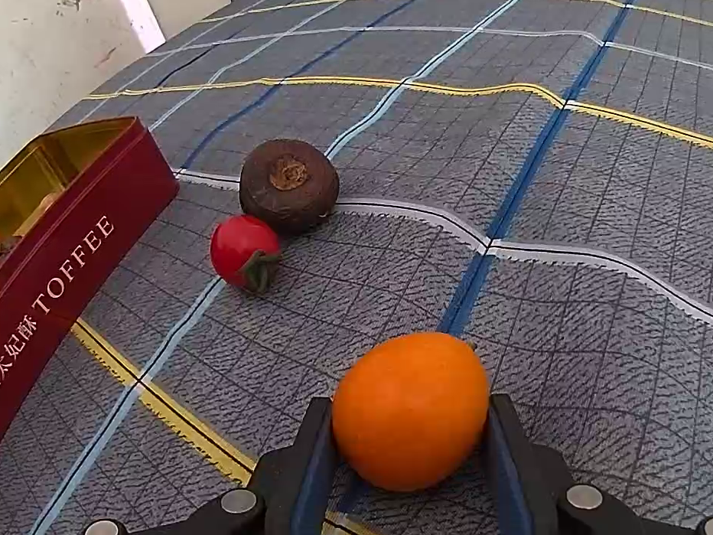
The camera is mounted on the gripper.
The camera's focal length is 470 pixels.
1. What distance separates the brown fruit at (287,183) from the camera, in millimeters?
183 mm
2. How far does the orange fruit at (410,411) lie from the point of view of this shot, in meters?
0.100 m
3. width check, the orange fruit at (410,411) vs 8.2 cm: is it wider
no
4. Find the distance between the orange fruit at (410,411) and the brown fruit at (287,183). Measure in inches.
4.7 in
